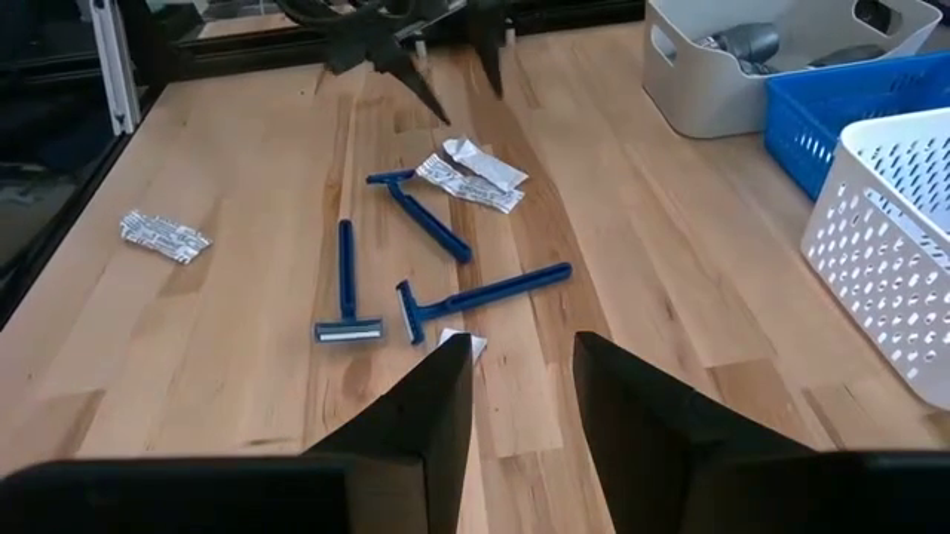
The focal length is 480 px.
Seen from the wrist camera, the white basket at pixel (876, 244) is offset from the fingertips by 196 millimeters right.
The white basket at pixel (876, 244) lies ahead of the gripper tips, along the gripper axis, by 143 millimeters.
